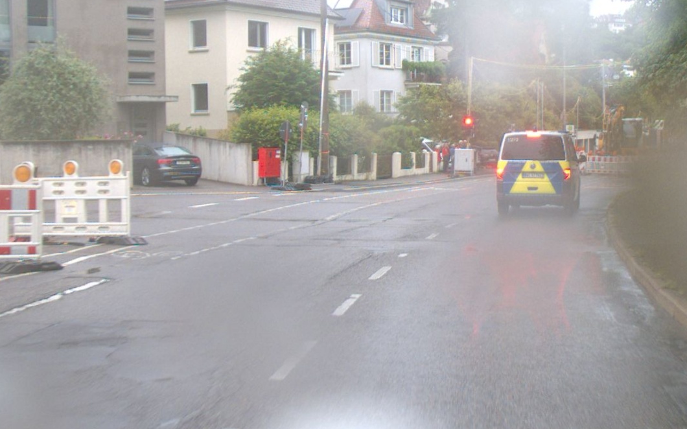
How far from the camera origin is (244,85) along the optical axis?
49.5 meters

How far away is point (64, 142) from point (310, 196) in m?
7.78

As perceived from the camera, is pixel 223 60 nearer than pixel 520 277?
No

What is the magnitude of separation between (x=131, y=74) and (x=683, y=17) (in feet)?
84.1

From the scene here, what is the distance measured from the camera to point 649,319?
9.39m

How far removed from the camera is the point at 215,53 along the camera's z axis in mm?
52073

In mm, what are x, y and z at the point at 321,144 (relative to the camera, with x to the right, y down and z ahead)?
(-815, -2515, 39884)

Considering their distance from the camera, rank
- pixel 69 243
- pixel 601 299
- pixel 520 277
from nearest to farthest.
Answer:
1. pixel 601 299
2. pixel 520 277
3. pixel 69 243

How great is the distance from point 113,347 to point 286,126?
27.2 meters

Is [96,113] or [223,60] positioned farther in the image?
[223,60]

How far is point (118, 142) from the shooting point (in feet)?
112

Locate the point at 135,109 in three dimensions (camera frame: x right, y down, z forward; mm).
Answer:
(-8281, -4003, 42635)

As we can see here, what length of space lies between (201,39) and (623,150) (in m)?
23.5

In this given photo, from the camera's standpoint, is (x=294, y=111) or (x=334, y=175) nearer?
(x=294, y=111)

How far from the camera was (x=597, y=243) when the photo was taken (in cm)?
1744

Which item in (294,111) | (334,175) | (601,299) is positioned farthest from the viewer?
(334,175)

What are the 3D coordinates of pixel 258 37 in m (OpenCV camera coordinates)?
(-4.32, -8.59, 53.46)

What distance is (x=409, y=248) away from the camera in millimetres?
16331

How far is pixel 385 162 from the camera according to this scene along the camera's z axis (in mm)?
50863

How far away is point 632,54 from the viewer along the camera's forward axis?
906 inches

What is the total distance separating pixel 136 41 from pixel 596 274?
32.2m

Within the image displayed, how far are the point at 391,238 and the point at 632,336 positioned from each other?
986 centimetres

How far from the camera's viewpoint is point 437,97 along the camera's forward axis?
207 ft
